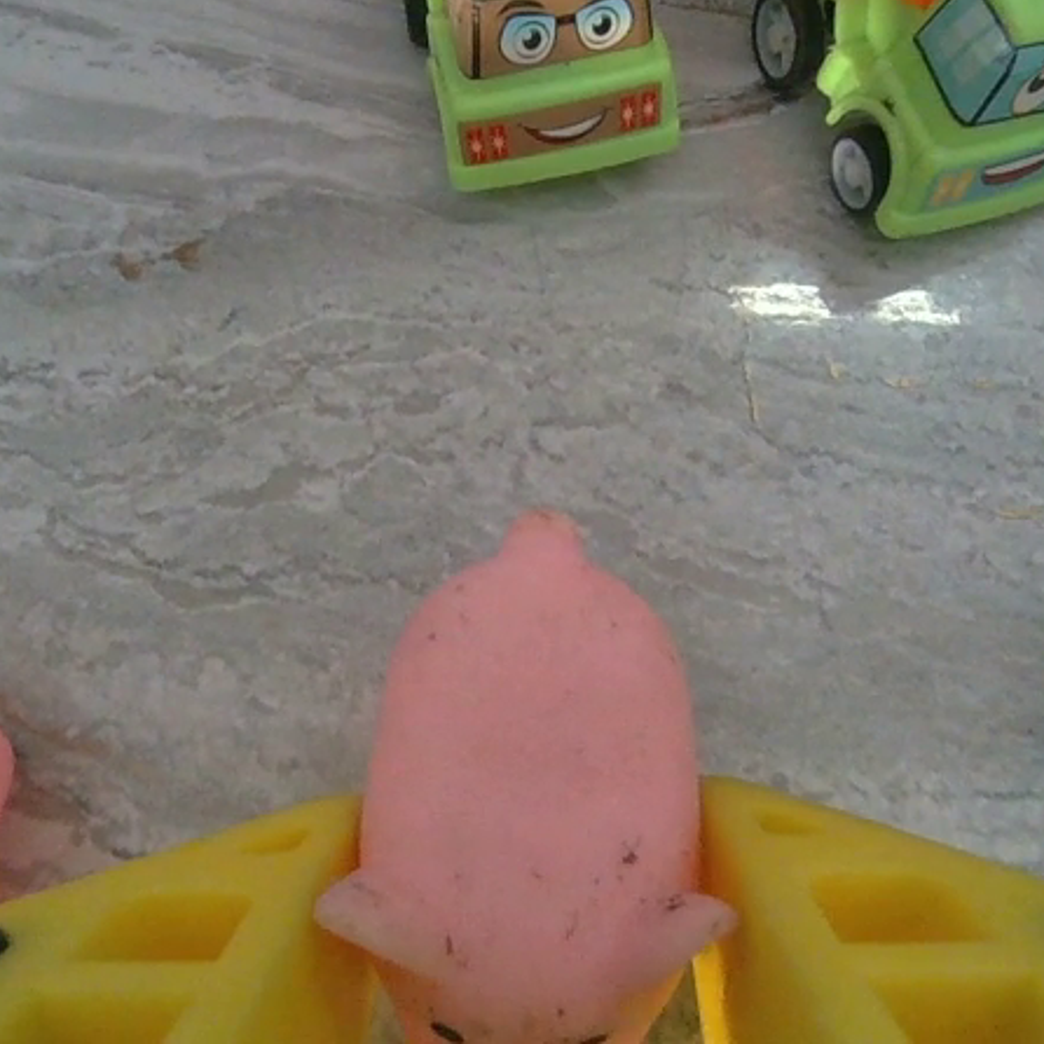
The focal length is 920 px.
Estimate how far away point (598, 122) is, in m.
0.111
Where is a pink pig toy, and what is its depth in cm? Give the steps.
Pixel: (525, 909)
Edge pixels: (390, 665), (671, 988)
Size in the image = √((671 - 390)² + (988 - 665)²) = 428 px
Real size ≈ 3.6 cm
Distance = focal length × real size / size in the image = 920 × 3.6 / 428 = 7.7 cm
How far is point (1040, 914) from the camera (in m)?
0.063
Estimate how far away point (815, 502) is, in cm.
10.9
